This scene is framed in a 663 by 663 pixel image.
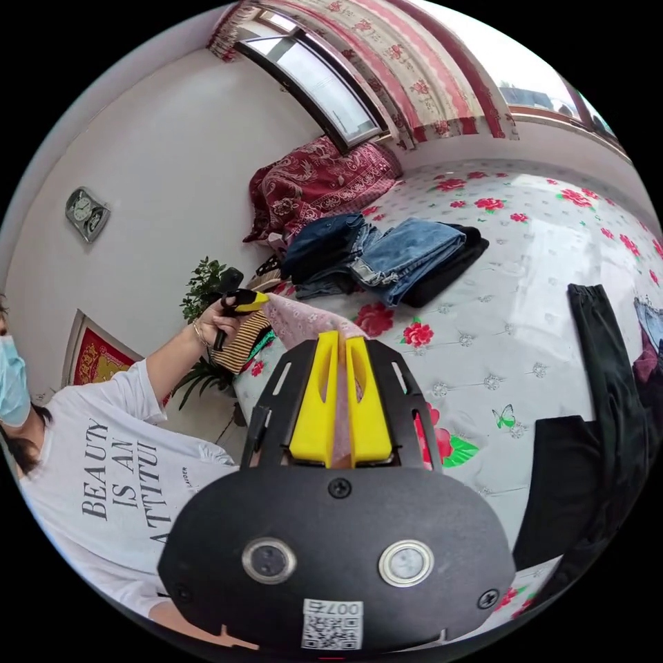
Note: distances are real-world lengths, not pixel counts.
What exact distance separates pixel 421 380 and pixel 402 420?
1.340ft

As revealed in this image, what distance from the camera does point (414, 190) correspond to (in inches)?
39.54

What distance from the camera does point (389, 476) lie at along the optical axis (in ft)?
0.152

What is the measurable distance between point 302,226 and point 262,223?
0.519 m

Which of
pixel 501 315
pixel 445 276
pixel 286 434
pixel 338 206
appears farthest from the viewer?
pixel 338 206

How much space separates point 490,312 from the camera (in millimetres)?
402

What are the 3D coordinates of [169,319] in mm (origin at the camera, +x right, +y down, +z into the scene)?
(-1363, -172, 1274)

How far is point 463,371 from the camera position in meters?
0.378

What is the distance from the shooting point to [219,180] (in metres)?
1.108

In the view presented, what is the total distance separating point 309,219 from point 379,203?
511mm

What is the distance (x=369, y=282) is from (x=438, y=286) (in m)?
0.206

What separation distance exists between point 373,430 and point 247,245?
1753 mm

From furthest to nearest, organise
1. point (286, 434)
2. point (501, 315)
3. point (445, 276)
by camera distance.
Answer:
point (445, 276), point (501, 315), point (286, 434)

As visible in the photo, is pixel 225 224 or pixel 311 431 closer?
pixel 311 431

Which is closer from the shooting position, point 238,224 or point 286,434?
point 286,434

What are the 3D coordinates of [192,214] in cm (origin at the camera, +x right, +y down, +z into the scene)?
(-112.1, -99.8, 110.9)

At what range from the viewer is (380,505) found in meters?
0.040

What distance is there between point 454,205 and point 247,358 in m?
1.257

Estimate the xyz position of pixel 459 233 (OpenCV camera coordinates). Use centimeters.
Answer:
(35.6, -30.1, 43.0)

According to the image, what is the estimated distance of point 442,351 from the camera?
0.434 metres

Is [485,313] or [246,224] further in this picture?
[246,224]

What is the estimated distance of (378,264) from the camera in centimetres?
53.8

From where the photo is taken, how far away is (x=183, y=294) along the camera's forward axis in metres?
1.285
